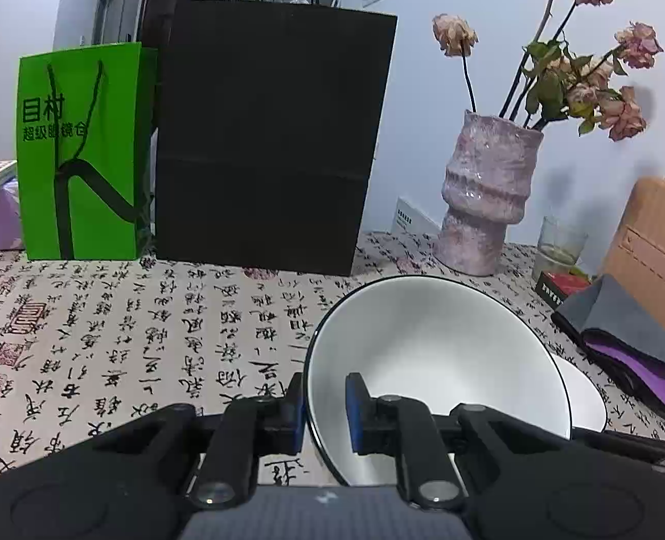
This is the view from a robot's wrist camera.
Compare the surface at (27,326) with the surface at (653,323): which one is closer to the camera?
Pretty sure it's the surface at (27,326).
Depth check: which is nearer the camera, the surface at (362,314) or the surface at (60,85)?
It's the surface at (362,314).
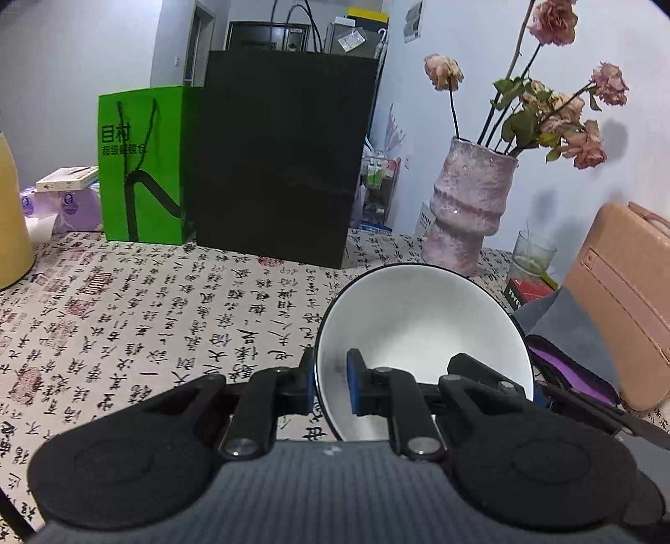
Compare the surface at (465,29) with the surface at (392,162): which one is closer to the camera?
Pretty sure it's the surface at (465,29).
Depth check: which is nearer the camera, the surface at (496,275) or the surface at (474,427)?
It's the surface at (474,427).
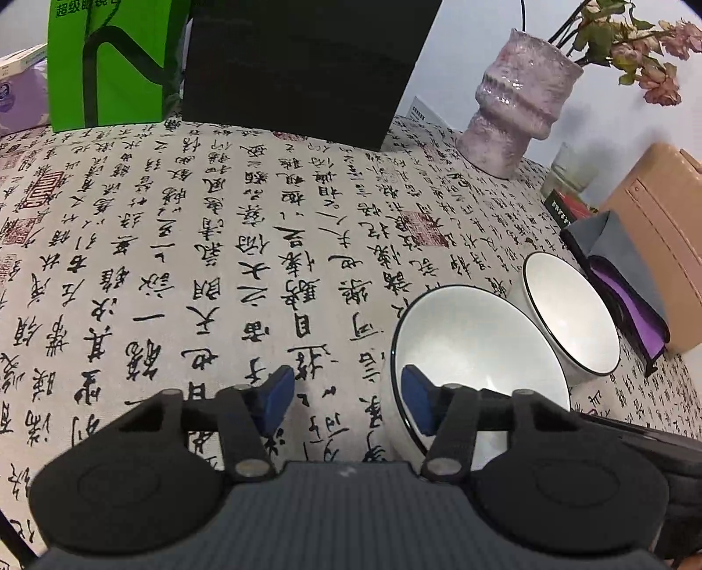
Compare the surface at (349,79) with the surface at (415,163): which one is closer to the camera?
Pretty sure it's the surface at (349,79).
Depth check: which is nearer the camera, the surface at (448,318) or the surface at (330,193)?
It's the surface at (448,318).
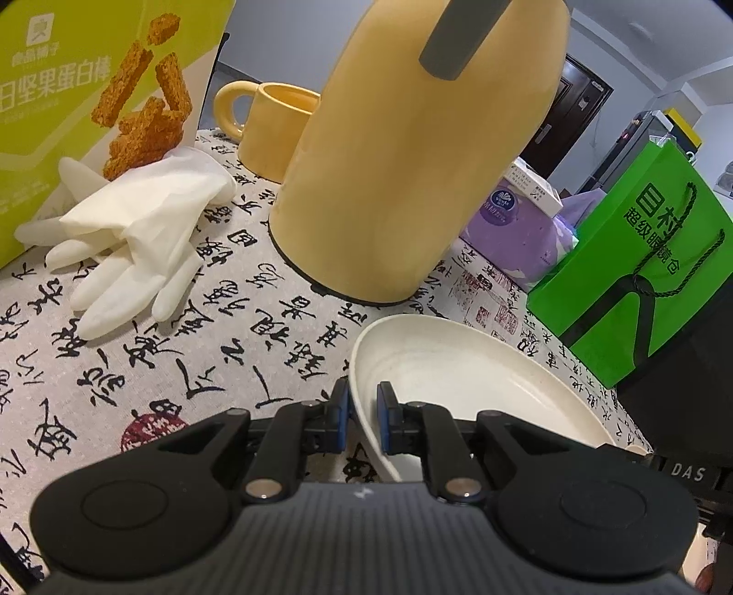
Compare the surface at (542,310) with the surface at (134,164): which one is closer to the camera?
Pretty sure it's the surface at (134,164).
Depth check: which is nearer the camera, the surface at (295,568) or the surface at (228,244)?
It's the surface at (295,568).
